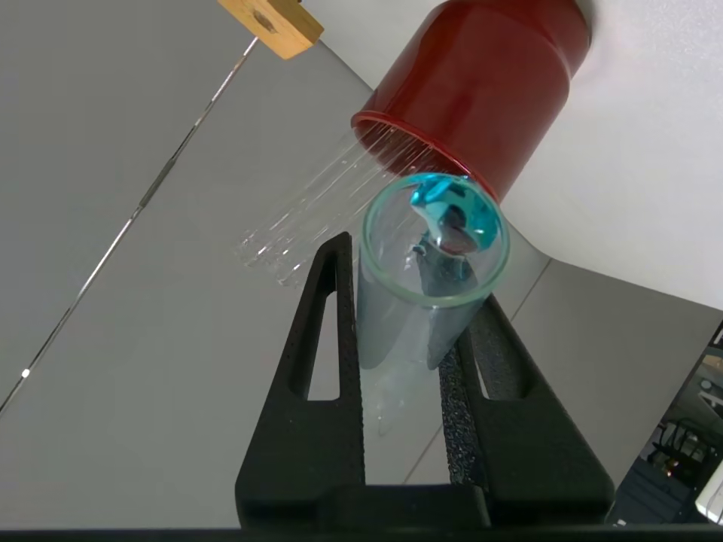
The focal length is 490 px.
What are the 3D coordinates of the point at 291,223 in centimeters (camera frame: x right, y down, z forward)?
(-6.4, -4.4, 44.2)

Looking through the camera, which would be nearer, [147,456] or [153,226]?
[153,226]

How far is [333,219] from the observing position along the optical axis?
458mm

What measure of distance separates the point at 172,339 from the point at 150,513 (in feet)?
0.58

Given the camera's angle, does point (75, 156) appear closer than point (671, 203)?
No

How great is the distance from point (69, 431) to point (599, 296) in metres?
0.64

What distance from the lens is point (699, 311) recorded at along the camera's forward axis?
799 millimetres

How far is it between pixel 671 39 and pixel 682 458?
329.7 cm

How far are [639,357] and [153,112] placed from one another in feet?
2.44

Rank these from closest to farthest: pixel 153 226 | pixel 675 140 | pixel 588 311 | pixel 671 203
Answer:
pixel 675 140 → pixel 671 203 → pixel 153 226 → pixel 588 311

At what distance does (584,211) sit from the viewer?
41.2 cm

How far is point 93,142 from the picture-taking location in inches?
14.01

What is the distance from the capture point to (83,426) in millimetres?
407

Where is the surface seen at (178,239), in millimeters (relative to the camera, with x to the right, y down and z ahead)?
(-152, -27, 402)

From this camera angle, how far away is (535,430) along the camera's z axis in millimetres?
76

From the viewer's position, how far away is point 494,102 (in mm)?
200

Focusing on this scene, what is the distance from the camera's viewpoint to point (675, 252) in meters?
0.38

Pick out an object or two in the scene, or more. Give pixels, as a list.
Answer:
- tube (401, 316)
